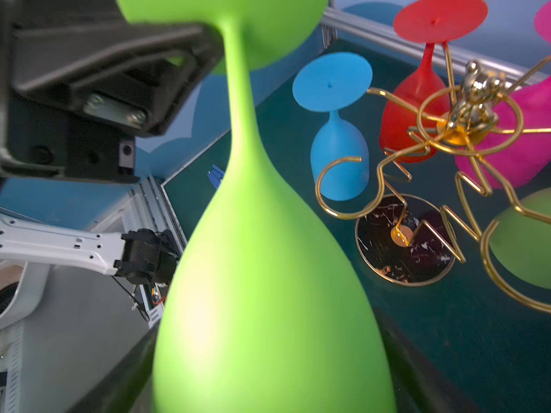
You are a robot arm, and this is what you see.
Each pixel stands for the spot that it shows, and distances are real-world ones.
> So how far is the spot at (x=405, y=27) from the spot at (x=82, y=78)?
27.8 centimetres
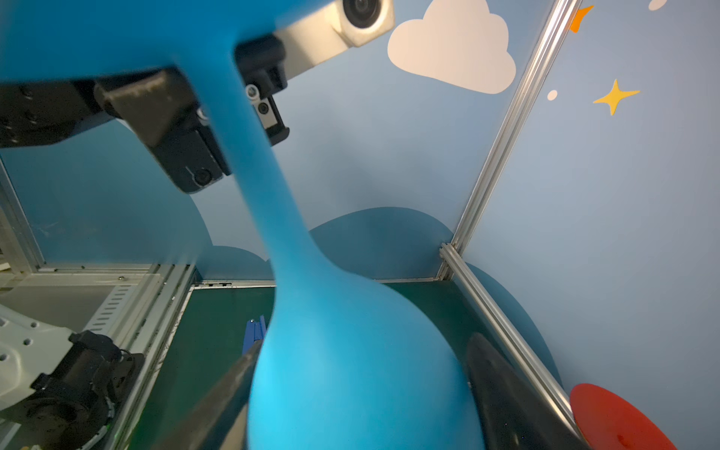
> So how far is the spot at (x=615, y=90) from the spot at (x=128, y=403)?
93.0 centimetres
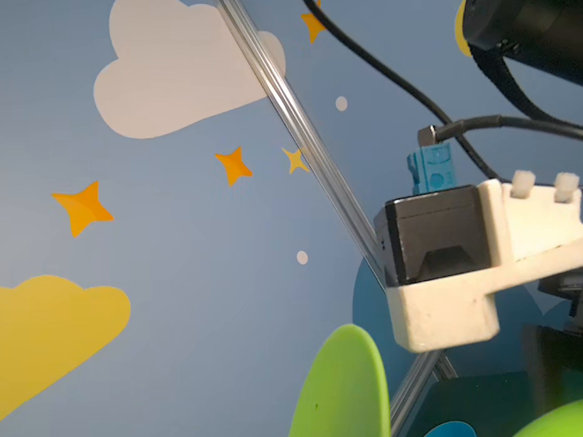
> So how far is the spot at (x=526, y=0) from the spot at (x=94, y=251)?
56.2 centimetres
